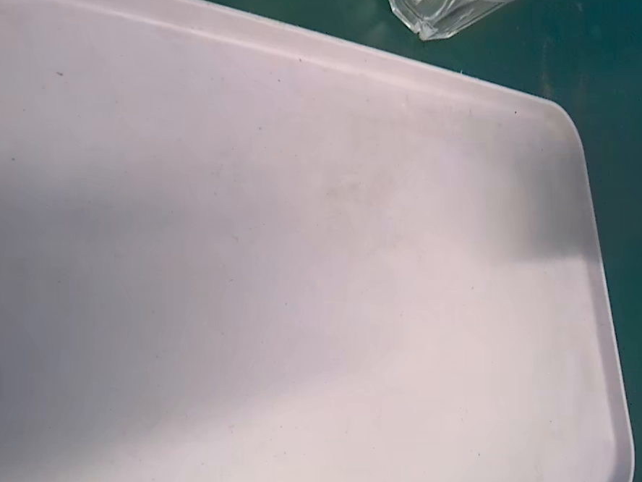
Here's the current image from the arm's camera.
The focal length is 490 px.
Estimate the distance from the camera to pixel [507, 265]. 305 millimeters from the camera.
Estimate the distance from the camera to pixel [555, 403]. 306 millimeters from the camera.
Estimate the distance from the camera to pixel [381, 339]. 244 millimeters from the camera.
Estimate the distance from the camera to pixel [538, 409]. 295 millimeters from the camera.
Estimate the distance from the camera to pixel [158, 95]. 207 millimeters from the camera.
Estimate the distance from the camera to pixel [437, 297]. 268 millimeters from the camera.
